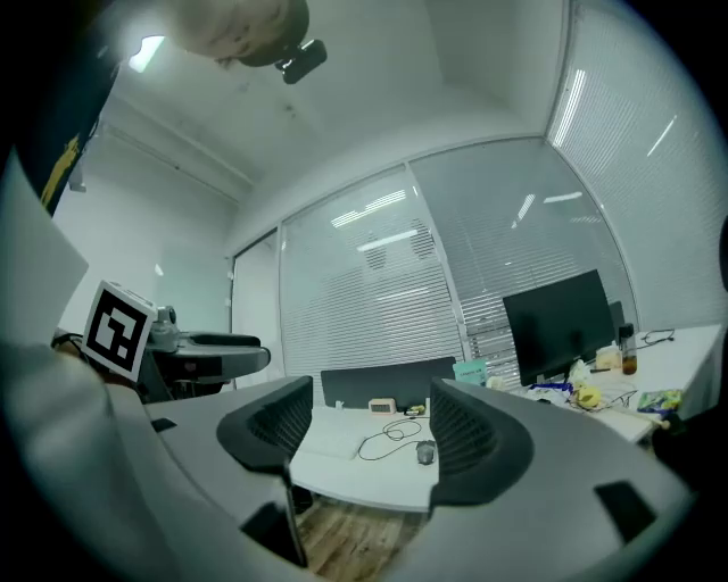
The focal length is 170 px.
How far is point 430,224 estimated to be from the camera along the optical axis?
1023 millimetres

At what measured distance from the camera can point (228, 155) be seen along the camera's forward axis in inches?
66.54

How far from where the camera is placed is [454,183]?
1015 millimetres

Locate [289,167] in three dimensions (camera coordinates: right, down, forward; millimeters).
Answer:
(-973, -1564, 1802)

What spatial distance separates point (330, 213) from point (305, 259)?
45.6cm

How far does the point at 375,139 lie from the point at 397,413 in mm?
2193

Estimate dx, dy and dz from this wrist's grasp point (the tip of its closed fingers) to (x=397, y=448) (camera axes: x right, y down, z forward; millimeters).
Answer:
(119, 516, 382)

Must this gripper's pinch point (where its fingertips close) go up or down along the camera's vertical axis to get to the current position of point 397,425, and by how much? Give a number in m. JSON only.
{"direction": "down", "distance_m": 0.549}

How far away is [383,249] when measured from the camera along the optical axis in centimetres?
112.8

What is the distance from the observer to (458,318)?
2.767 feet

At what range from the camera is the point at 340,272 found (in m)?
1.221

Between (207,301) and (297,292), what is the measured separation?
1.316 metres

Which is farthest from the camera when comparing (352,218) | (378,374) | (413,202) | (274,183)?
(274,183)

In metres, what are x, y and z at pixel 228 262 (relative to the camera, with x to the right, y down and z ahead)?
(-1.847, -0.387, 1.926)

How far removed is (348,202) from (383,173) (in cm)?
38.4

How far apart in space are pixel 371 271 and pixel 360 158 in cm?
113.0

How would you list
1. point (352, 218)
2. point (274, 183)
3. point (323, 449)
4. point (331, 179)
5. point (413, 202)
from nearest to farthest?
point (323, 449)
point (413, 202)
point (352, 218)
point (331, 179)
point (274, 183)

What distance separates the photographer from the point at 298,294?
4.366ft

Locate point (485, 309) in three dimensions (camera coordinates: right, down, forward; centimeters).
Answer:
(64.2, 10.2, 82.3)

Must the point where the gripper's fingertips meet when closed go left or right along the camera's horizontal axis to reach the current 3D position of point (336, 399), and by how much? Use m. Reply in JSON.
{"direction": "left", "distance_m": 0.186}

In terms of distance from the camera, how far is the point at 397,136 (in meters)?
1.268

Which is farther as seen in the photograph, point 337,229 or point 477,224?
point 337,229

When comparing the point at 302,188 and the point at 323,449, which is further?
the point at 302,188

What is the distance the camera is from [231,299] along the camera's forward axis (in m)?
1.802

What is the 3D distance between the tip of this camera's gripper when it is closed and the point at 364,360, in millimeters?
992

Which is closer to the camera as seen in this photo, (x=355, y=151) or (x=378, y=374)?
(x=378, y=374)

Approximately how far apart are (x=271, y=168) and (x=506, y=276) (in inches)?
119.00
